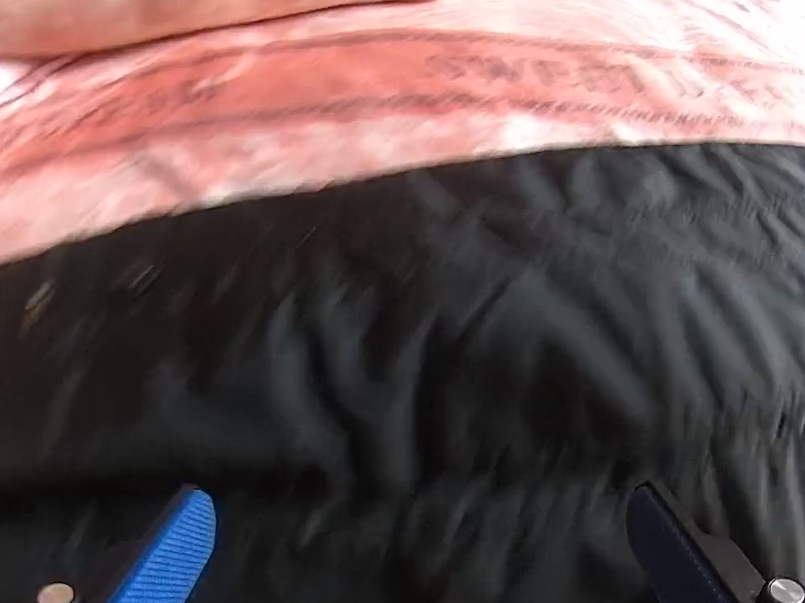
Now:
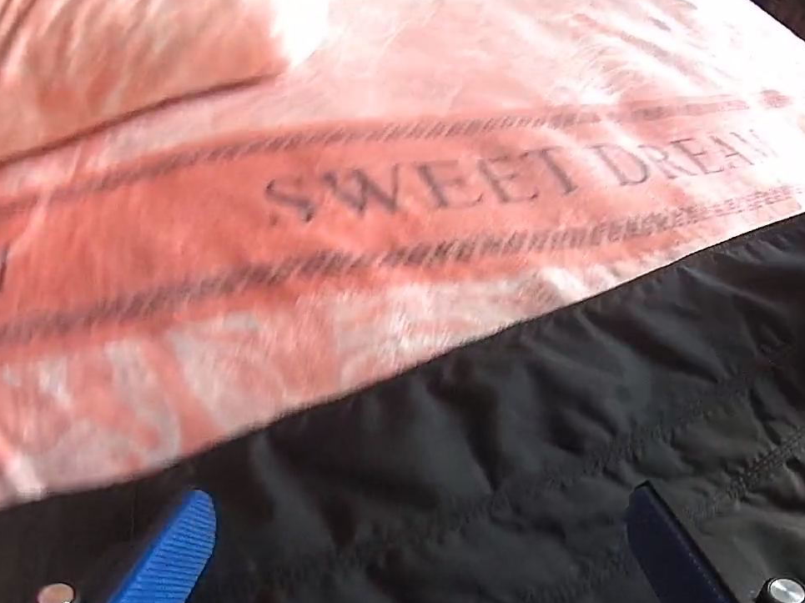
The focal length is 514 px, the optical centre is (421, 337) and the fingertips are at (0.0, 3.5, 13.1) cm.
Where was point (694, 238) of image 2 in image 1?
[731, 132]
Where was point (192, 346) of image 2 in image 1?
[372, 128]
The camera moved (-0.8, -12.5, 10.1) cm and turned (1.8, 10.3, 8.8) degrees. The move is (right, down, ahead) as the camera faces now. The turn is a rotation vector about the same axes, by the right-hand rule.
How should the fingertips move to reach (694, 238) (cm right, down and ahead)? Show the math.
In image 1: (731, 132)
Lens distortion: too large to triangulate
Estimated depth ≈ 28.1 cm
Right of the camera ≈ 16.9 cm
Down from the camera ≈ -6.2 cm
Offset = (right, down, depth) - fingertips = (16.9, -6.2, 28.1) - (0.0, 3.5, 13.1) = (16.9, -9.7, 15.0) cm
Is that point where the fingertips would close? no
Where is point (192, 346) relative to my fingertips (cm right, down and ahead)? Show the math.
In image 1: (372, 128)
Lens distortion: too large to triangulate
Estimated depth ≈ 22.1 cm
Right of the camera ≈ -10.6 cm
Down from the camera ≈ 0.4 cm
Offset = (right, down, depth) - fingertips = (-10.6, 0.4, 22.1) - (0.0, 3.5, 13.1) = (-10.6, -3.1, 9.0) cm
Is that point where the fingertips would close? no
